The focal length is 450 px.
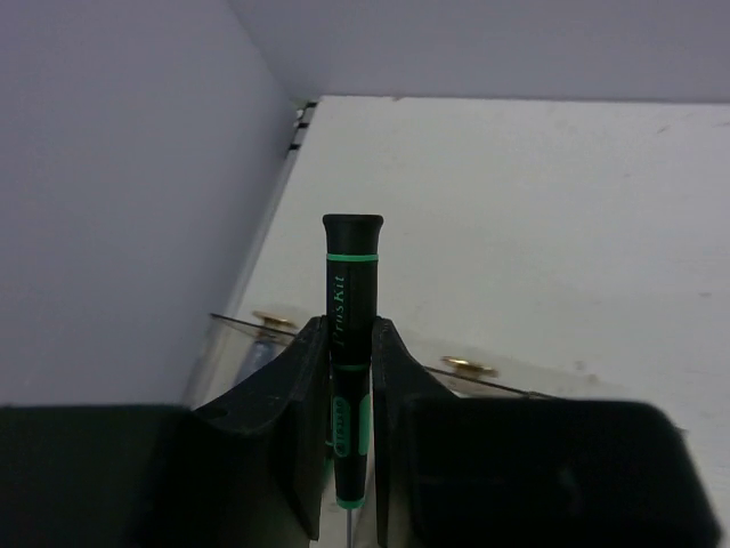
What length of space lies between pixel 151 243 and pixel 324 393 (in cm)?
30.1

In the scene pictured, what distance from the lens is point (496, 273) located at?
34.8 cm

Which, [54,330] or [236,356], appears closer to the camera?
[54,330]

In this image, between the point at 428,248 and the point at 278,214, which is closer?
the point at 428,248

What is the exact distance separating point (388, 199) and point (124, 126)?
0.713 feet

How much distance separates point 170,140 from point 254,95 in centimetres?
11.6

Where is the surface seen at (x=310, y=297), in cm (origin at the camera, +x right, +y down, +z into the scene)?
(-5.0, 1.5, 39.4)

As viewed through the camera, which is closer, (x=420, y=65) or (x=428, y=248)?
(x=428, y=248)

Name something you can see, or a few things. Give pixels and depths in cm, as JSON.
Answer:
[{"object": "green-and-black screwdriver", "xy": [351, 268], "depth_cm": 12.9}]

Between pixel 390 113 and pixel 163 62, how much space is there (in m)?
0.21

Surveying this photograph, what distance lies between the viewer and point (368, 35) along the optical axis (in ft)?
1.32

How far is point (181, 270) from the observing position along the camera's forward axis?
0.39 meters

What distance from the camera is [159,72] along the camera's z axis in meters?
0.34

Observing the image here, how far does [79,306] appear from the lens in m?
0.32

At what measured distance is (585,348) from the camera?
30.7 cm

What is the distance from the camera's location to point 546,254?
1.116 feet

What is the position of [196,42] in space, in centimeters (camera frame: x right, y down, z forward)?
(-14.3, -19.8, 36.8)

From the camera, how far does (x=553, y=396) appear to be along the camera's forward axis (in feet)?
0.99
